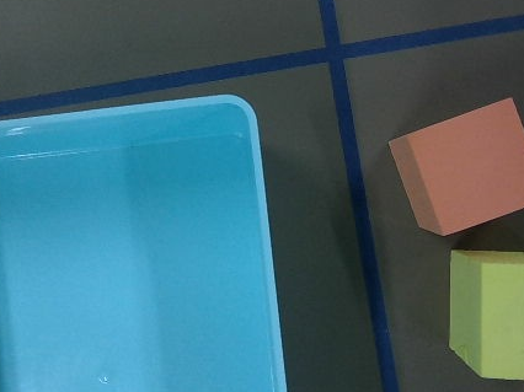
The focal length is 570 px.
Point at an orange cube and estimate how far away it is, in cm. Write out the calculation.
Location: (469, 170)
Edge pixels: (450, 119), (487, 220)
Span in pixels = √((487 - 450)² + (220 - 119)²) = 108 px
Real span ≈ 6.0 cm
Distance from the camera = focal length × real span / span in pixels = 570 × 6.0 / 108 = 31.7 cm
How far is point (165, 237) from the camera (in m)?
0.384
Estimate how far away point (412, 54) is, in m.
0.380
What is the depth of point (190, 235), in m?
0.383
